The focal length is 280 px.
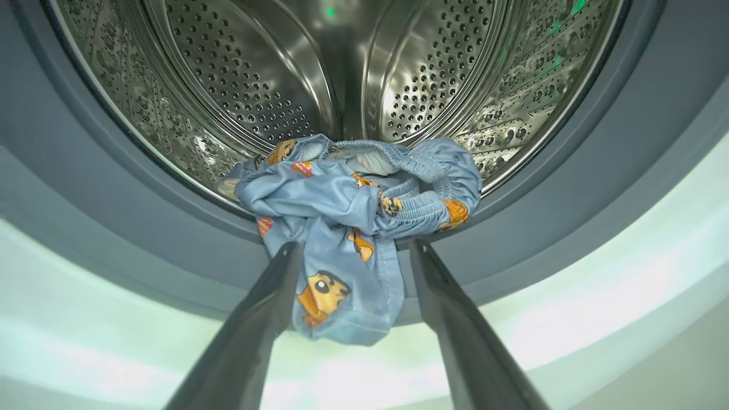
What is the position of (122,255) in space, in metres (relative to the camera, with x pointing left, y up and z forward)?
(0.101, -0.024, 0.114)

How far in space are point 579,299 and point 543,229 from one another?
0.059m

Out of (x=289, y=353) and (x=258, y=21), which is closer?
(x=289, y=353)

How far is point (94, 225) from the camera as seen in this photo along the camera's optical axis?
10.7cm

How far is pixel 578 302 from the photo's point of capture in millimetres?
177

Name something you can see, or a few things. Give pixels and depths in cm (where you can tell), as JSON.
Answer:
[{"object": "steel drum", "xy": [256, 85]}, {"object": "clothes", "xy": [352, 193], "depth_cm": 17.7}, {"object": "grey seal", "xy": [142, 227], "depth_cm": 12.8}]

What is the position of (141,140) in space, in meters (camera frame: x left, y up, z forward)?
(0.123, 0.033, 0.151)

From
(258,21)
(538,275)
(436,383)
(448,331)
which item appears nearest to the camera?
(448,331)

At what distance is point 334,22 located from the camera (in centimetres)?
34.3

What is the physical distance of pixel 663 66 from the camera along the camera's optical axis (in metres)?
0.125

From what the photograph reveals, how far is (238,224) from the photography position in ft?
0.595

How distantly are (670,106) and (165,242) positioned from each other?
248mm

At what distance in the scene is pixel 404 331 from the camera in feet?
0.564

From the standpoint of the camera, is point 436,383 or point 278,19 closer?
point 436,383

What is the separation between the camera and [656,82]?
127 mm

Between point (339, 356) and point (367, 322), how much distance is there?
0.060 metres

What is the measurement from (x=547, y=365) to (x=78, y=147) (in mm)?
302

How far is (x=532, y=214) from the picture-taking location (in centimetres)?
17.2
